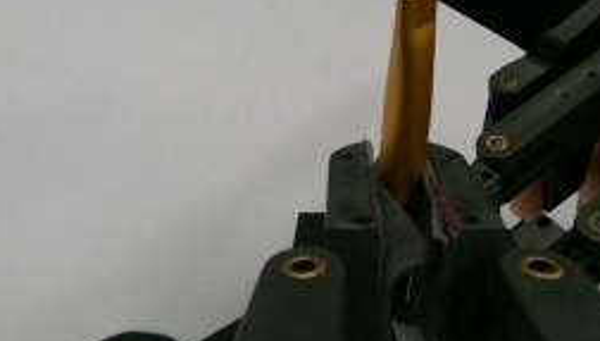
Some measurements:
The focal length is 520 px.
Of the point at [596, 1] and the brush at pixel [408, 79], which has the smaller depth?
the brush at pixel [408, 79]
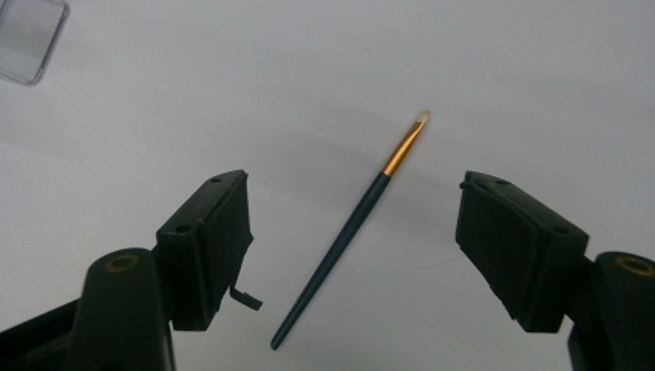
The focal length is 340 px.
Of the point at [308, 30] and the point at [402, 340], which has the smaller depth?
the point at [402, 340]
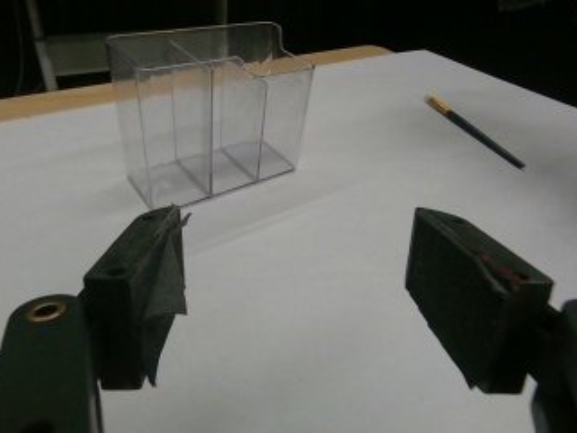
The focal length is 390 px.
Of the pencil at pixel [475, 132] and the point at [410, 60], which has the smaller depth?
the pencil at pixel [475, 132]
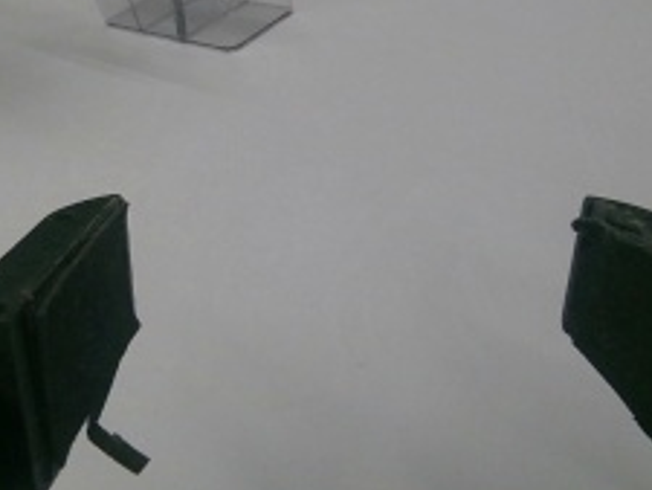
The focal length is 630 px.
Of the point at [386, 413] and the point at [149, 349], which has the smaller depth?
the point at [386, 413]
